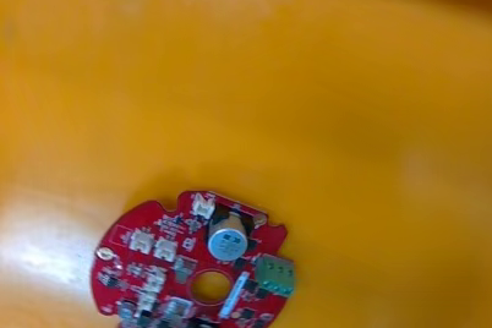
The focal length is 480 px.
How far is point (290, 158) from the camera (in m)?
0.210
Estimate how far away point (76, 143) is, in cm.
20.9
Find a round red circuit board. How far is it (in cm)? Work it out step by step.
Location: (190, 280)
Opposite edges: (98, 245), (282, 309)
Size in pixels = sqrt((282 - 98)^2 + (309 - 245)^2) = 195 px
True size ≈ 9.1 cm
Distance from the camera = focal length * true size / size in pixels = 480 * 9.1 / 195 = 22.4 cm
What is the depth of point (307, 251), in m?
0.224
